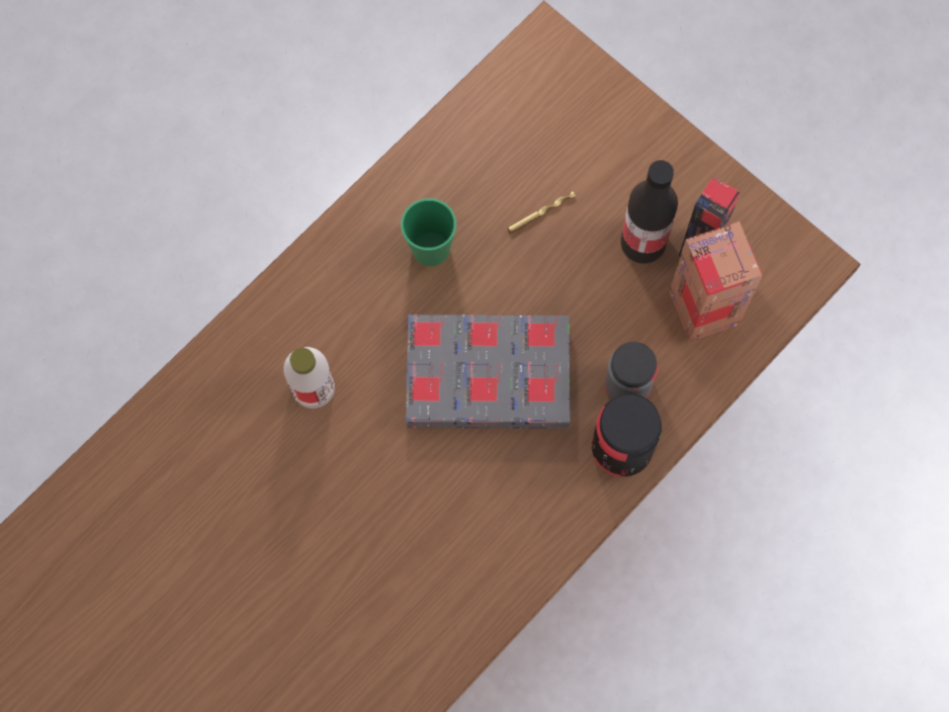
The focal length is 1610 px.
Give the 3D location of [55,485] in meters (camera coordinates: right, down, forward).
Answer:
(-0.525, 0.162, 2.022)

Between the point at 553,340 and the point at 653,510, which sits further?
the point at 653,510

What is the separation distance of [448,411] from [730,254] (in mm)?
399

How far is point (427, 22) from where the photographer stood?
2891mm

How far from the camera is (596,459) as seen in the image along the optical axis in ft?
6.58

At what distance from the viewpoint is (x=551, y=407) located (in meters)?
2.01

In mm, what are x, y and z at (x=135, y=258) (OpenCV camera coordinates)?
(-581, -167, 2768)

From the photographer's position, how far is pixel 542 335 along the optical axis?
2.04 meters

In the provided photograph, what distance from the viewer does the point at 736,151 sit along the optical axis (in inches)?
110.72

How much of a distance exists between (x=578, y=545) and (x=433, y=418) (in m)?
0.24

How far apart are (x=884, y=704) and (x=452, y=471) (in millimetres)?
941

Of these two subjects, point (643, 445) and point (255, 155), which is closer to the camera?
point (643, 445)

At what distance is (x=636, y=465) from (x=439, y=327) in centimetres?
30.6

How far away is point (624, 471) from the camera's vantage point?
77.95 inches

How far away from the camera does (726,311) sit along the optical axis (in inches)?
78.25

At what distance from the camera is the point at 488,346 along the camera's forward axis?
2033 mm

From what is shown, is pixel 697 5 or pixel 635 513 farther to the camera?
pixel 697 5
